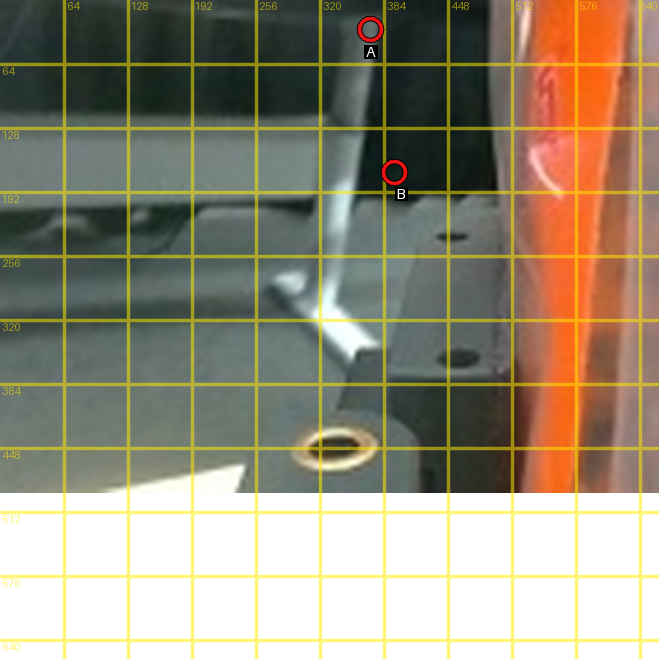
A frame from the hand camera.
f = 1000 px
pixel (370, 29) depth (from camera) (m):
1.79
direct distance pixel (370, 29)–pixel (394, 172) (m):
0.80
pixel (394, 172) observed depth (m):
2.56
